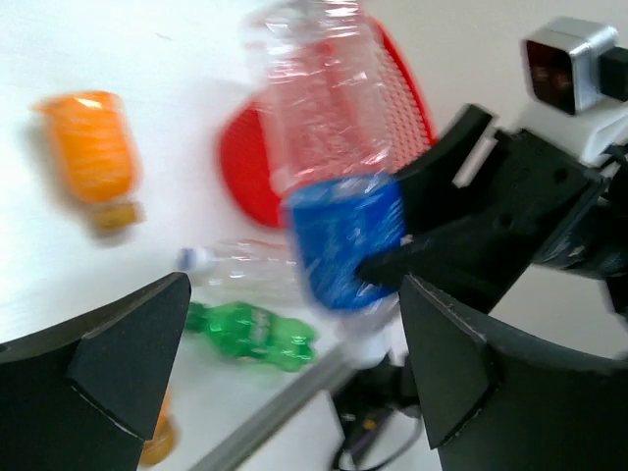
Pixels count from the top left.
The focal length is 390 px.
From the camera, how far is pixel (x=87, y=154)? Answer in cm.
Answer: ~32.6 centimeters
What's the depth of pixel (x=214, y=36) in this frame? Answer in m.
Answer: ~0.563 meters
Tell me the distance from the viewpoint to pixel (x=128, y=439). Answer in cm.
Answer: ~10.2 centimeters
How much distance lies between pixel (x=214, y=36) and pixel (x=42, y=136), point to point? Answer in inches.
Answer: ~12.5 inches
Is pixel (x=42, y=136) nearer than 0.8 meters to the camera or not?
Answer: yes
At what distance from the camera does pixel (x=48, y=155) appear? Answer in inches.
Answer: ~13.6 inches
